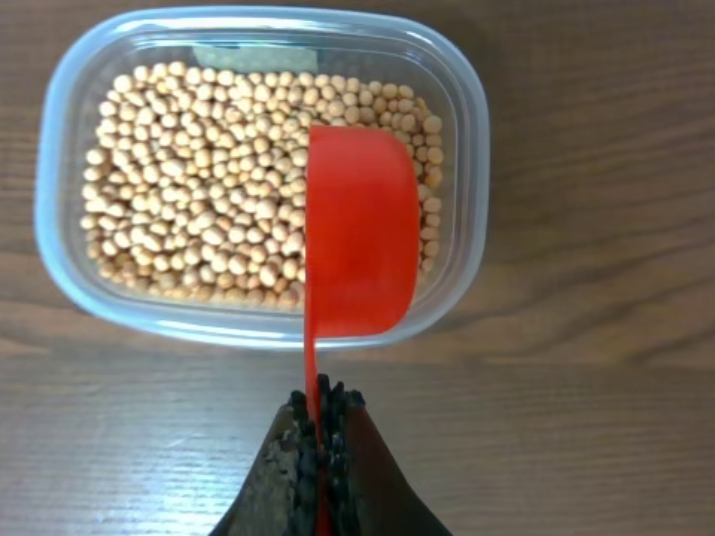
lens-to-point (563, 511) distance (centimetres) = 24
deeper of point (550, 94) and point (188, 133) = point (550, 94)
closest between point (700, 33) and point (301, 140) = point (301, 140)
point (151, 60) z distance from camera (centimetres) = 18
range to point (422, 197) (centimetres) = 19
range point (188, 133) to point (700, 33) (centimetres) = 25
